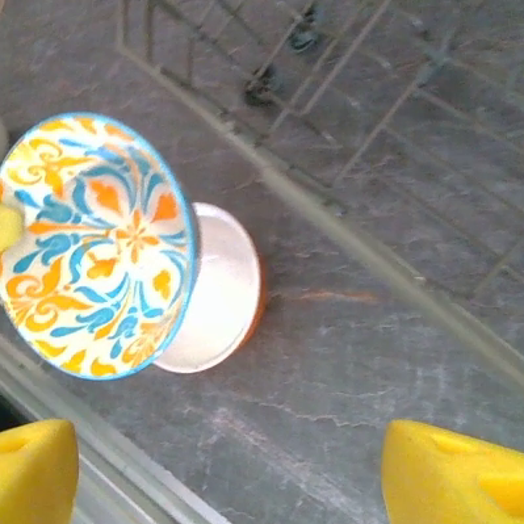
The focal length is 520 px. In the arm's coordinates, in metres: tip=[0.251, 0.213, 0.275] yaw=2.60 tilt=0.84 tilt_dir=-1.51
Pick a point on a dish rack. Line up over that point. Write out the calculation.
Dish rack: pixel (431, 96)
Going straight down, the gripper lands at: (459, 384)
Gap right in the picture ≈ 0.001 m
Gap up in the picture ≈ 0.185 m
Picture right, in the arm's axes = (cos(yaw), sin(yaw)) = (cos(2.60), sin(2.60)) = (-0.857, 0.516)
Picture up, in the arm's axes = (-sin(yaw), cos(yaw)) = (-0.516, -0.857)
Move = gap right × picture right + gap up × picture up = 0.001 × (-0.857, 0.516) + 0.185 × (-0.516, -0.857) = (-0.096, -0.158) m
New position = tip + move = (0.251, 0.213) + (-0.096, -0.158) = (0.155, 0.055) m
Length of the move = √((-0.096)² + (-0.158)²) = 0.185 m
Already lined up (within 0.02 m)? 0.185 ≥ 0.02, so no
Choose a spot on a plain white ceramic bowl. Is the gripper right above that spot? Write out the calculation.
Plain white ceramic bowl: pixel (227, 300)
Going straight down, the gripper lands at: (459, 384)
Gap right in the picture ≈ -0.154 m
Gap up in the picture ≈ 0.060 m
Picture right, in the arm's axes = (cos(yaw), sin(yaw)) = (cos(2.60), sin(2.60)) = (-0.857, 0.516)
Picture up, in the arm's axes = (-sin(yaw), cos(yaw)) = (-0.516, -0.857)
Move = gap right × picture right + gap up × picture up = -0.154 × (-0.857, 0.516) + 0.060 × (-0.516, -0.857) = (0.101, -0.131) m
New position = tip + move = (0.251, 0.213) + (0.101, -0.131) = (0.352, 0.082) m
Length of the move = √(0.101² + (-0.131)²) = 0.165 m
Lined up (within 0.02 m)? 0.165 ≥ 0.02, so no
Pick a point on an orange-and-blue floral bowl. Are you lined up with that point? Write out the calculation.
Orange-and-blue floral bowl: pixel (96, 281)
Going straight down, the gripper lands at: (459, 384)
Gap right in the picture ≈ -0.154 m
Gap up in the picture ≈ 0.057 m
Picture right, in the arm's axes = (cos(yaw), sin(yaw)) = (cos(2.60), sin(2.60)) = (-0.857, 0.516)
Picture up, in the arm's axes = (-sin(yaw), cos(yaw)) = (-0.516, -0.857)
Move = gap right × picture right + gap up × picture up = -0.154 × (-0.857, 0.516) + 0.057 × (-0.516, -0.857) = (0.103, -0.128) m
New position = tip + move = (0.251, 0.213) + (0.103, -0.128) = (0.354, 0.085) m
Length of the move = √(0.103² + (-0.128)²) = 0.164 m
Lined up (within 0.02 m)? 0.164 ≥ 0.02, so no
